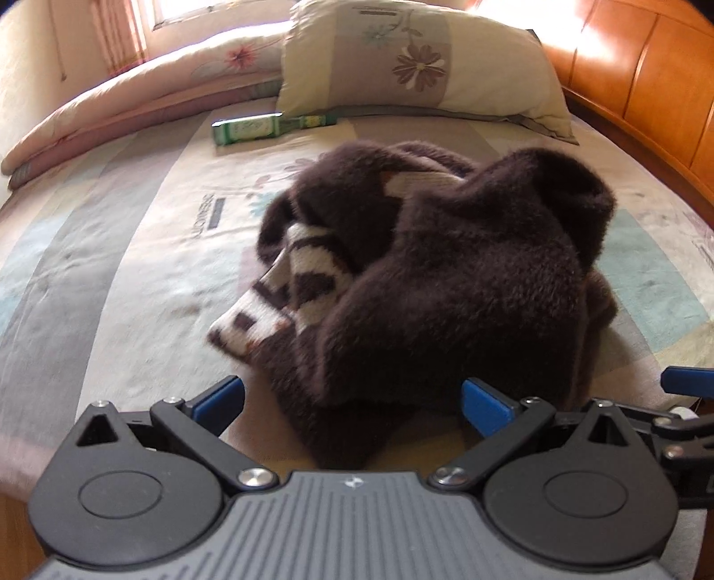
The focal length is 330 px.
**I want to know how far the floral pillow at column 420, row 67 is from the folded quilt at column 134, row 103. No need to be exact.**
752 millimeters

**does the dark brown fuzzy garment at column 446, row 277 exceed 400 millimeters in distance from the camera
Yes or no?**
no

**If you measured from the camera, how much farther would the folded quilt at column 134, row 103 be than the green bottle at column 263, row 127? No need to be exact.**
113 millimeters

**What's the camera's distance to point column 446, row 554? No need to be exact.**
38 millimeters

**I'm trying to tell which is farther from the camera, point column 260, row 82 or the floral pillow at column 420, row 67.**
point column 260, row 82

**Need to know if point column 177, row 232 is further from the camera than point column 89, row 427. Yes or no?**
yes

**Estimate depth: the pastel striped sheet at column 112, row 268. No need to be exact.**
339 millimeters

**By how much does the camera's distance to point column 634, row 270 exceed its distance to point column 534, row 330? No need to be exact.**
167 millimeters

